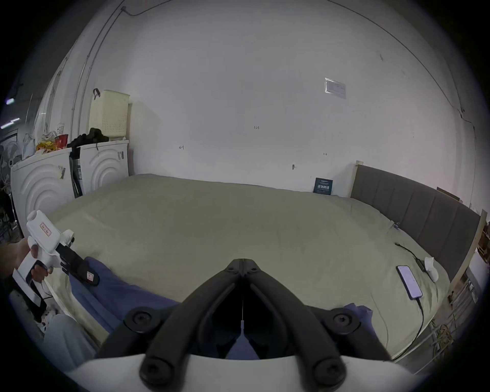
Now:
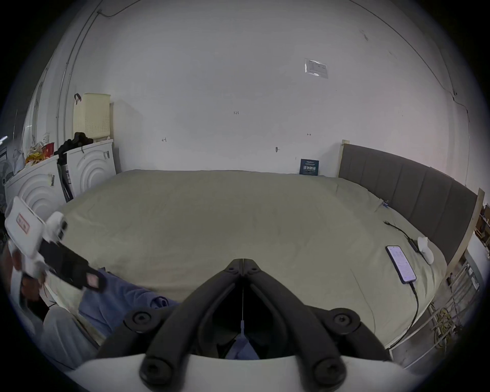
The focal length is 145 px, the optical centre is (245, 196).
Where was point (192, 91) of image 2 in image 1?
[213, 101]
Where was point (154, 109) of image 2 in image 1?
[173, 114]
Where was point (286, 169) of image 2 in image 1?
[300, 186]
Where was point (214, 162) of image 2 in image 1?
[230, 175]
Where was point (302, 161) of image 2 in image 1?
[317, 180]
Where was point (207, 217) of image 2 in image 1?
[230, 232]
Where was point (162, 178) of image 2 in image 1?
[178, 186]
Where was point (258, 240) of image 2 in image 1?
[284, 259]
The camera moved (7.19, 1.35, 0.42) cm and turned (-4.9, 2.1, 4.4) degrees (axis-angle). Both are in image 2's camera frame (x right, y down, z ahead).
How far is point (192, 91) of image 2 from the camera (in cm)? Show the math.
Match in image 1: (213, 101)
Lens distortion: too large to triangulate
Depth by eye ~ 94.4 cm
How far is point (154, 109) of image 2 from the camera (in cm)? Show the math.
Match in image 1: (173, 114)
Lens distortion: too large to triangulate
Depth by eye ~ 98.6 cm
